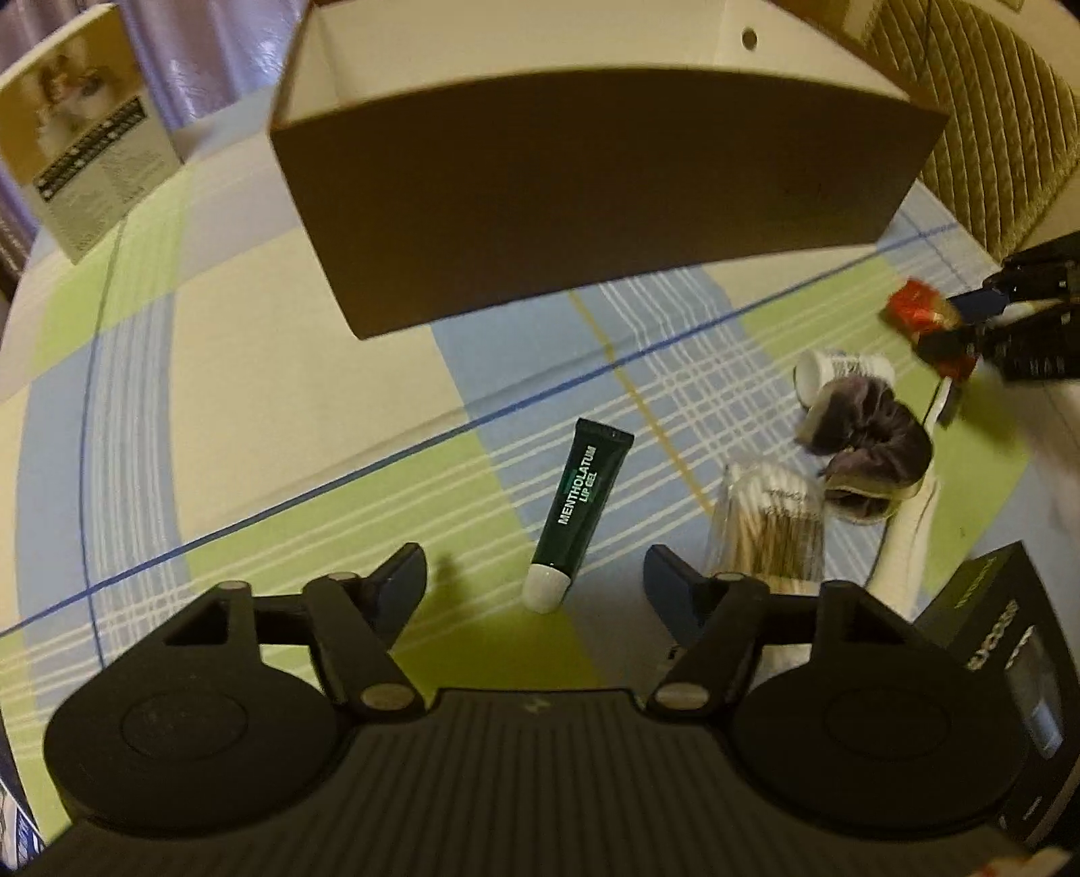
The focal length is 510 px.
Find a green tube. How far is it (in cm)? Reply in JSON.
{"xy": [598, 452], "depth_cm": 20.5}
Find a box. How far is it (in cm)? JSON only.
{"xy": [470, 153], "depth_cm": 15.2}
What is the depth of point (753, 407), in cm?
22.5
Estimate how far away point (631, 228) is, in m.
0.213
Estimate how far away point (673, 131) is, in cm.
16.6
